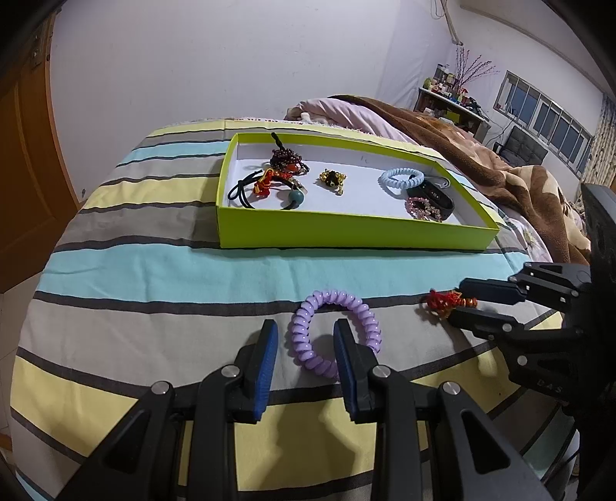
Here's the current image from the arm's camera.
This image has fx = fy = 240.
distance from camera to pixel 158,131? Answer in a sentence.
Pixel 158,131 has a depth from the camera of 30.4 centimetres.
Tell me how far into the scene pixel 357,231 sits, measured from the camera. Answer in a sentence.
Pixel 357,231 sits 16.3 centimetres from the camera.
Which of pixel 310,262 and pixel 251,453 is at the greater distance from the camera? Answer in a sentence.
Comparing pixel 310,262 with pixel 251,453, the object at greater depth is pixel 310,262.
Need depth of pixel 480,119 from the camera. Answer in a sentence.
Pixel 480,119 has a depth from the camera of 137.9 centimetres.
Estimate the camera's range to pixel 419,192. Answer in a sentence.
The camera sees pixel 419,192 at a depth of 23.5 centimetres.
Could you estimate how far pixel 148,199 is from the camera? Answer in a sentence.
As far as I can tell, pixel 148,199 is 18.0 centimetres from the camera.
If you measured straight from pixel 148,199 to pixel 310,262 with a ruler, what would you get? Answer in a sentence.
In the real scene, pixel 148,199 and pixel 310,262 are separated by 16.1 centimetres, point to point.
